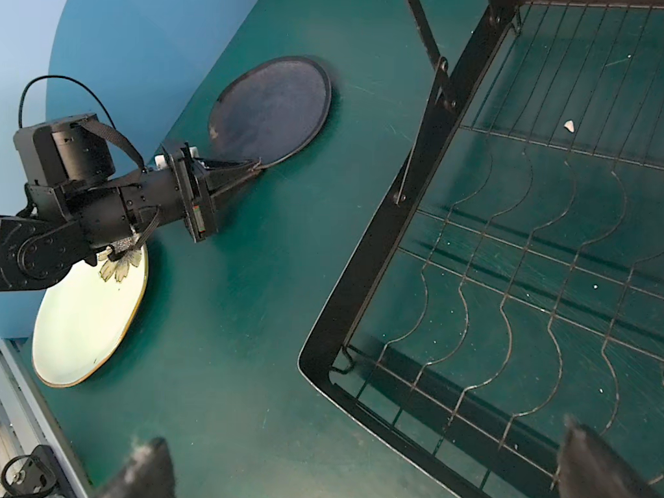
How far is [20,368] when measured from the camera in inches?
25.14

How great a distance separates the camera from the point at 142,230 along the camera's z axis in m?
0.47

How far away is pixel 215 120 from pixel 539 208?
0.46m

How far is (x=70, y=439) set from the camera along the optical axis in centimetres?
54.1

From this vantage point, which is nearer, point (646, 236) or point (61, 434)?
point (646, 236)

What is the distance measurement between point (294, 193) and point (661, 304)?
1.175ft

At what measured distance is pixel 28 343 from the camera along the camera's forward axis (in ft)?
2.16

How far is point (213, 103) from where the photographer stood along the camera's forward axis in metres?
0.67

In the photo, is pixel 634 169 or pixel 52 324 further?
pixel 52 324

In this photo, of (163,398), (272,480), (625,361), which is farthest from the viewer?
(163,398)

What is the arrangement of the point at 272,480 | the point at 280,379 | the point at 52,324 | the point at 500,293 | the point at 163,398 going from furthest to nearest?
the point at 52,324 → the point at 163,398 → the point at 280,379 → the point at 272,480 → the point at 500,293

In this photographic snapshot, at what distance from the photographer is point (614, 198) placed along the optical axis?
1.091 ft

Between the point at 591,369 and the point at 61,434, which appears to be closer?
the point at 591,369

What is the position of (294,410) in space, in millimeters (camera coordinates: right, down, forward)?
(-33, 133, 411)

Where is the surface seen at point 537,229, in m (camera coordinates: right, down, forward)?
(0.170, -0.017, 0.353)

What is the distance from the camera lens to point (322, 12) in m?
0.61

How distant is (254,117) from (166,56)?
21.6 cm

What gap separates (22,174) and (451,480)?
2.106 ft

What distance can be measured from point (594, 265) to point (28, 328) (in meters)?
0.77

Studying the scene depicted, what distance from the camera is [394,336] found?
386mm

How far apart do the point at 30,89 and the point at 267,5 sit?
0.36 m

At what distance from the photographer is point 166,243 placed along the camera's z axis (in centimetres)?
58.8

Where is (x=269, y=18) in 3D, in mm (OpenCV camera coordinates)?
(-98, -346, 676)
